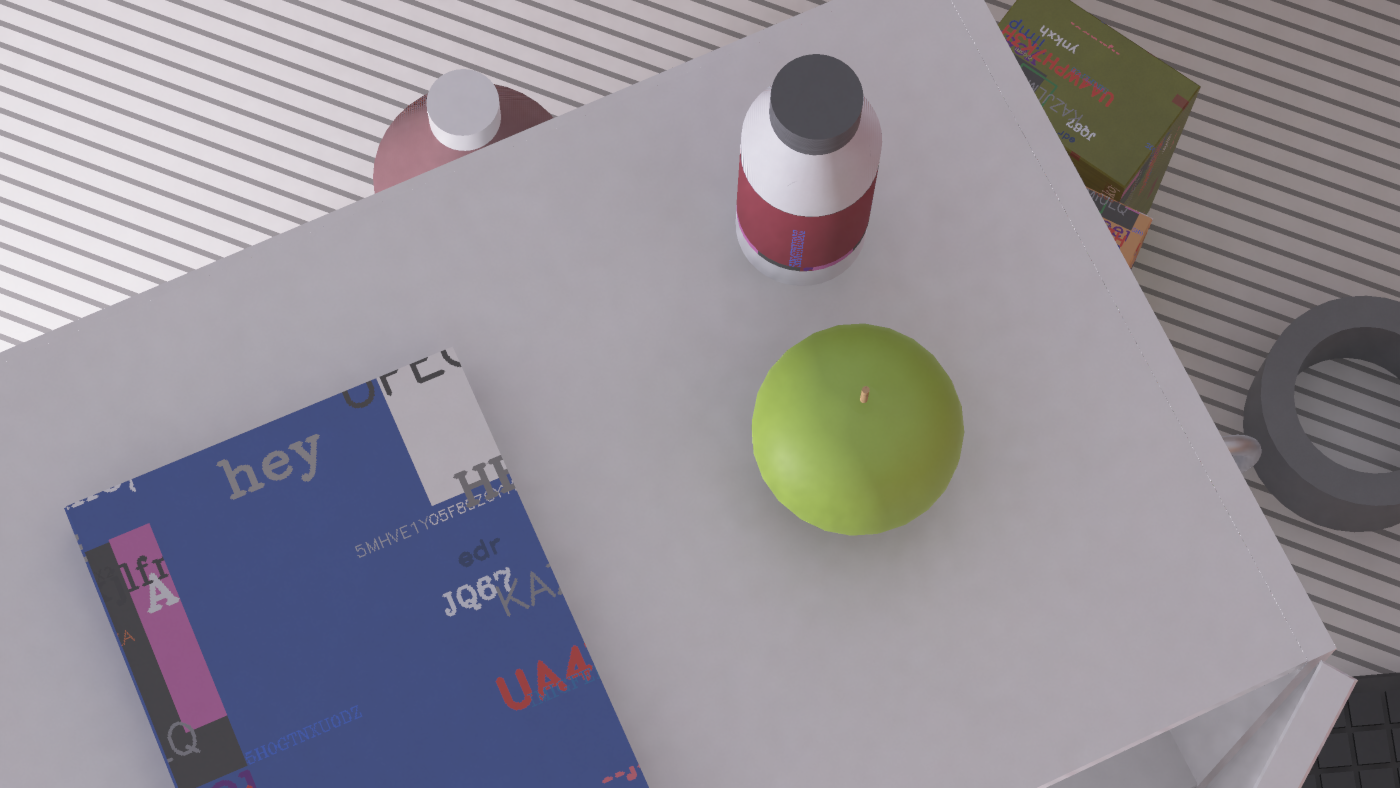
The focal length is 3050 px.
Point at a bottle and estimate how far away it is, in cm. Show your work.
Pixel: (807, 172)
Edges: (739, 160), (875, 179)
Size in the image = √((875 - 739)² + (179 - 160)²) = 137 px
Physical size ≈ 4.5 cm
Depth = focal length · physical size / size in the image = 3050 · 4.5 / 137 = 100.2 cm
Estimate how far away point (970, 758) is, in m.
1.03
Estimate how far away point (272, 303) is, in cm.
107.5
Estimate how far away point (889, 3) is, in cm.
111.5
